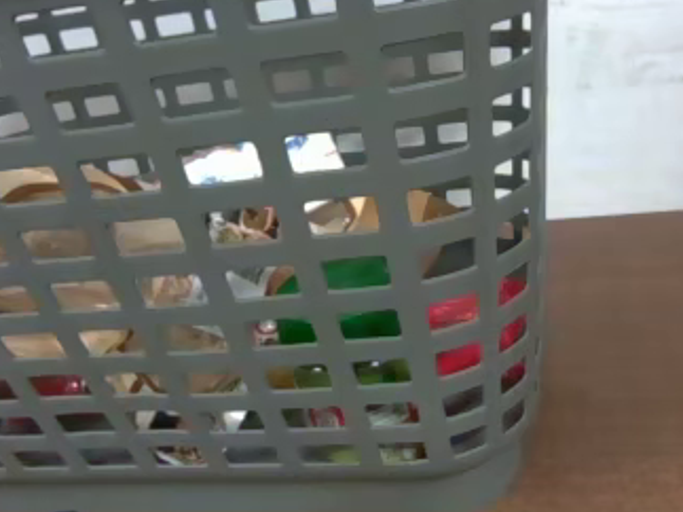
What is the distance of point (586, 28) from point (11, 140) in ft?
1.38

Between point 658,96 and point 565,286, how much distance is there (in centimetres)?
18.0

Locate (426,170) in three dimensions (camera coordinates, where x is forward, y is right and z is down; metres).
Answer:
(0.234, 0.029, -0.029)

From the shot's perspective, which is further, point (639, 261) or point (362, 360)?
point (639, 261)

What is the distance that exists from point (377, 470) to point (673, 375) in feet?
0.60

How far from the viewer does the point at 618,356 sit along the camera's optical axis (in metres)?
0.40

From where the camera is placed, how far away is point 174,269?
271 millimetres

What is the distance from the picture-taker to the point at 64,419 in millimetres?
389

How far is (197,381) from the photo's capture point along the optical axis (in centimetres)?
31.7

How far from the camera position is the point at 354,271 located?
269 mm

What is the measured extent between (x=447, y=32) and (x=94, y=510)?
0.31m

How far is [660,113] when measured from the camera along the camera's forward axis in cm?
52.8

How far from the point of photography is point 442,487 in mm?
318

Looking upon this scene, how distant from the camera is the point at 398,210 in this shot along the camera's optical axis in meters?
0.24

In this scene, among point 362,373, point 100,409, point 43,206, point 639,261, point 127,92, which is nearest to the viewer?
point 127,92

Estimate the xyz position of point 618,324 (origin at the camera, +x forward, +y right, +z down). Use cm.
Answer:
(42.7, 18.2, 4.5)

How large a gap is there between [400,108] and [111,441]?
22.2 centimetres

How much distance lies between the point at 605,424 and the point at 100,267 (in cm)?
25.6

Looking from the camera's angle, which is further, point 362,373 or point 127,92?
point 362,373

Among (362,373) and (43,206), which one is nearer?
(43,206)

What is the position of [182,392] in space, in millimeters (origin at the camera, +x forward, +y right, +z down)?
(313, -68, 60)

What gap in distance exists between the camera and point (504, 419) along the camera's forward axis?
32.6 cm

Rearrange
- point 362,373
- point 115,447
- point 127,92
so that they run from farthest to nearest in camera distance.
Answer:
point 115,447 > point 362,373 > point 127,92
